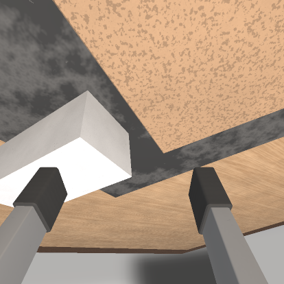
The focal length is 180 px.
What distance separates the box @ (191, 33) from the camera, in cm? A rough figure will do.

Approximately 9 cm.

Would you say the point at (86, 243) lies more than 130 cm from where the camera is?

Nope.

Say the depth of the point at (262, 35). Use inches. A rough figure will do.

It's about 4 in away.

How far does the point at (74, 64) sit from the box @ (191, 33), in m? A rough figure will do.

Estimated: 0.09 m.

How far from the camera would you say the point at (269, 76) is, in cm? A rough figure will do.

Roughly 12 cm.

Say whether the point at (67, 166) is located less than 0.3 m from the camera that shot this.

Yep.

